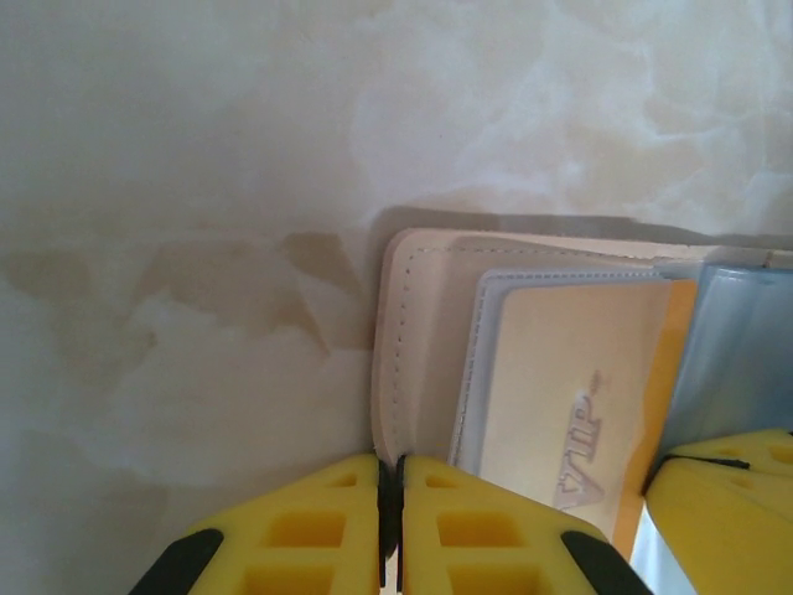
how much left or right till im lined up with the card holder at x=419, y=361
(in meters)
Approximately 0.005 m to the right.
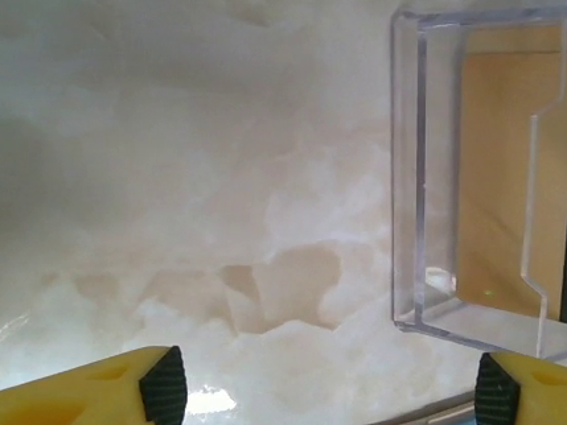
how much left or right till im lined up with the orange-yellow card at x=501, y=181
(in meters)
Approximately 0.056 m to the right.
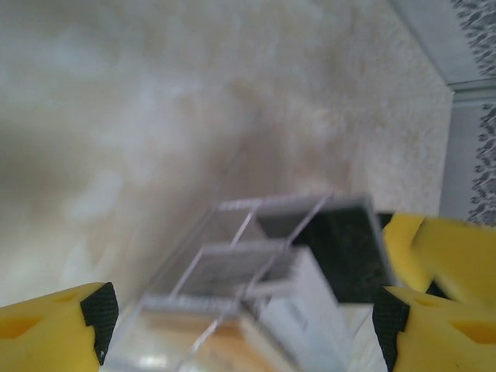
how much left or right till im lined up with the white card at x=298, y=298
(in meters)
Approximately 0.022 m to the right.
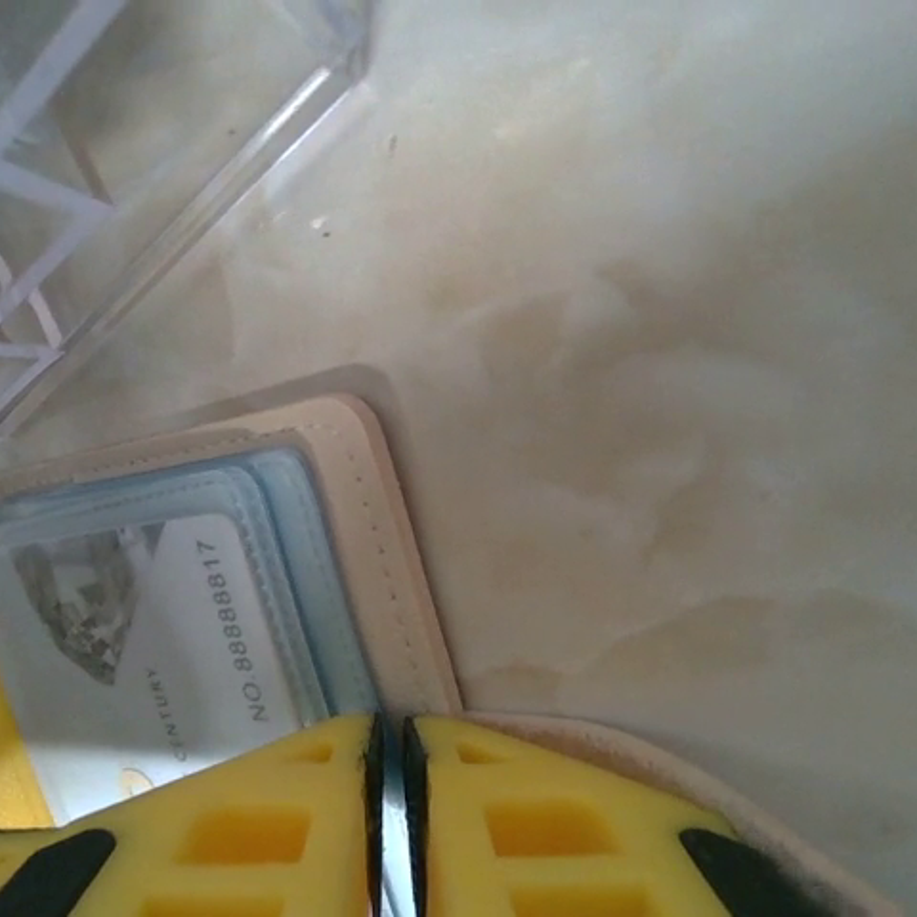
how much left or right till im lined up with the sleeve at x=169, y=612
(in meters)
Approximately 0.030 m to the left.
